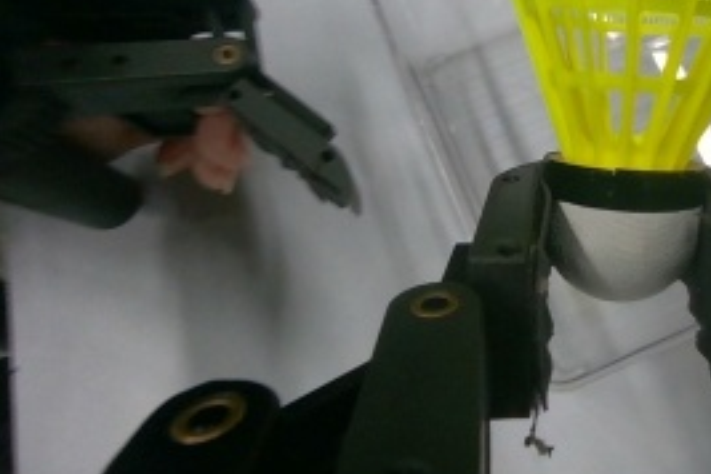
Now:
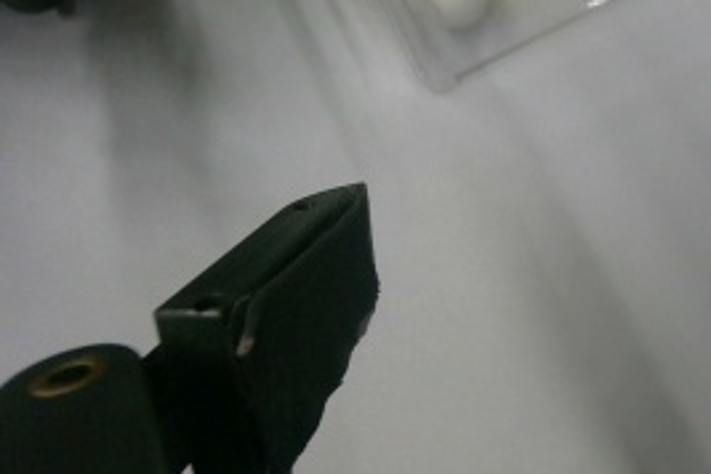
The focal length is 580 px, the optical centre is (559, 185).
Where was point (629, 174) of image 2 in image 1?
out of view
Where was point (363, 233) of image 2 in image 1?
on the gripper
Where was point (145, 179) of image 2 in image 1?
hidden
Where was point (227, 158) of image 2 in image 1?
hidden
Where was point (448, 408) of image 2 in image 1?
out of view
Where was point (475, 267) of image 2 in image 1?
out of view
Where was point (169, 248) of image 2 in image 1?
out of view
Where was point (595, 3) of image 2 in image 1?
out of view
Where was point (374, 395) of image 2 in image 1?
out of view
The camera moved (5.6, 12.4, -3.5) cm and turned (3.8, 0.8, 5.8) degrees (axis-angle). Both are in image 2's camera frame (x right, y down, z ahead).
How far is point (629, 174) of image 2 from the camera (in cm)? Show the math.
In image 1: out of view, so can't triangulate
Depth ≈ 22.4 cm
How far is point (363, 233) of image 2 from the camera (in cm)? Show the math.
In image 1: it moves with the camera, so can't triangulate
Depth ≈ 8.4 cm
